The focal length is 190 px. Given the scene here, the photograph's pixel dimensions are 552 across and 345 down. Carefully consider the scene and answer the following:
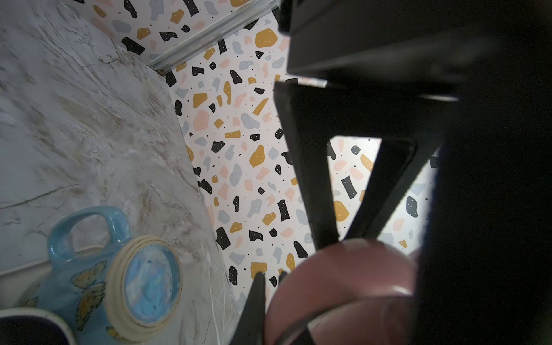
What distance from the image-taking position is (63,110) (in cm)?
27.9

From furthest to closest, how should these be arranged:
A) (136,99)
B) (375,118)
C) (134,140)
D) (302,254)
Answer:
(302,254) → (136,99) → (134,140) → (375,118)

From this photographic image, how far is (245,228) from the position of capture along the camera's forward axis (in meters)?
0.554

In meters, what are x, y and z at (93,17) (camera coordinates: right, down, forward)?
(-0.406, -0.328, 0.442)

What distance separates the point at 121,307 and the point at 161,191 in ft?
0.932

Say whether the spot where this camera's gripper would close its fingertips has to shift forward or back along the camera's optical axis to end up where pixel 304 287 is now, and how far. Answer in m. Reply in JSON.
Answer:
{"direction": "back", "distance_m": 0.032}

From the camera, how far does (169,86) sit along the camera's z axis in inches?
24.54

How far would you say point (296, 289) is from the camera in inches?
2.51

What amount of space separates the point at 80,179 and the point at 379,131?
36.2 centimetres

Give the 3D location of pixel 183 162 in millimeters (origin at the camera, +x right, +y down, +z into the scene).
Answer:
(-236, -21, 520)

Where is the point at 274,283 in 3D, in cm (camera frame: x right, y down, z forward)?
(0.8, 28.9, 53.1)

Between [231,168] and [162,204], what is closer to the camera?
[162,204]

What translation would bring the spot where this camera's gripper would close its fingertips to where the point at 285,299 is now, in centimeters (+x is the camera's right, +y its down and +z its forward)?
(0.6, -1.0, -2.9)

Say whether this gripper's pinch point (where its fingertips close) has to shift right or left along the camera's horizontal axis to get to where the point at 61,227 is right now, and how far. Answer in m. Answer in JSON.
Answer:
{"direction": "left", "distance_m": 0.216}

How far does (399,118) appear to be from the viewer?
0.215ft

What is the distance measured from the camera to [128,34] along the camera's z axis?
0.503 metres

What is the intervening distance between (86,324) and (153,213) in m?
0.233

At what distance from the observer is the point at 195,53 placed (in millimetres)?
602

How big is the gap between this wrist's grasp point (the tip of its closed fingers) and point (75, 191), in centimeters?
30.7

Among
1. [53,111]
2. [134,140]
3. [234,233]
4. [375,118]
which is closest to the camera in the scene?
[375,118]

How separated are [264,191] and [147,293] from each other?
391mm

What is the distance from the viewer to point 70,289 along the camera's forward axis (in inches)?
6.29

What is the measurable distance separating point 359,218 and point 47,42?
47.8cm

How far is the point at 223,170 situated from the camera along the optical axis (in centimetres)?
57.5

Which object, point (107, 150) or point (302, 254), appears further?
point (302, 254)

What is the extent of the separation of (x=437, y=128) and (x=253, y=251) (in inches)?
21.20

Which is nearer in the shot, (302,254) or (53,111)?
(53,111)
